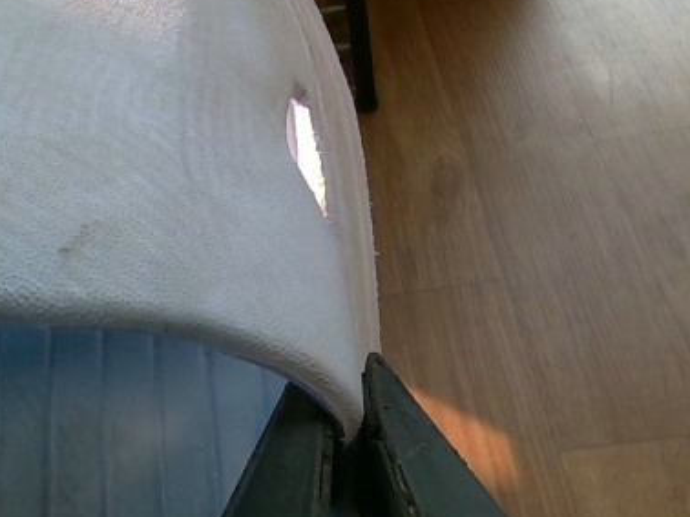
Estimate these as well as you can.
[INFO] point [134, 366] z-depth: 12.9 cm
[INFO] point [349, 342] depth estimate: 8.6 cm
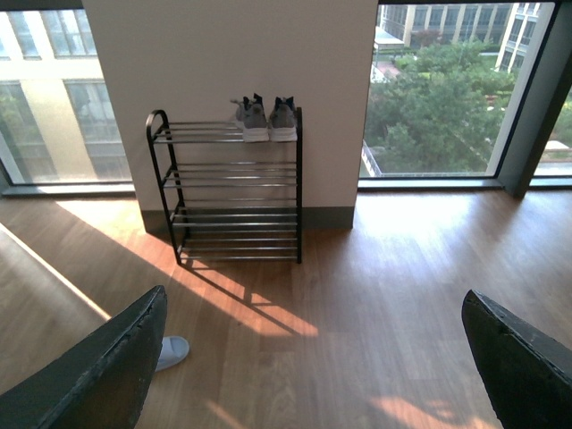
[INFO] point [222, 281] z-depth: 121.8 cm
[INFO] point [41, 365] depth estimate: 94.0 cm
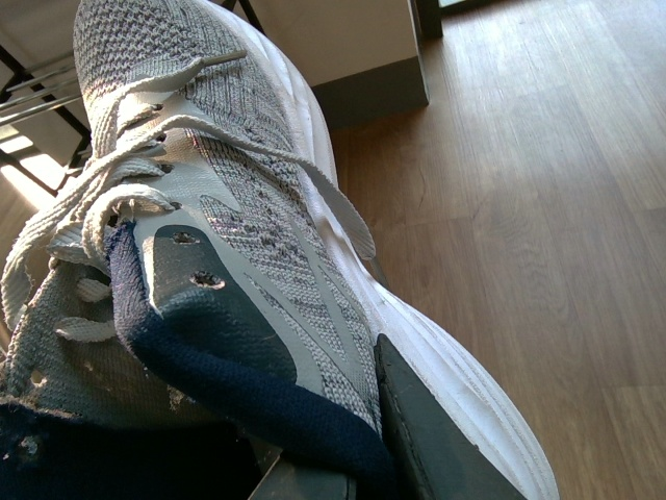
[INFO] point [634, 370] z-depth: 49.7 cm
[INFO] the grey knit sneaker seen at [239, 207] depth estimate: 9.3 cm
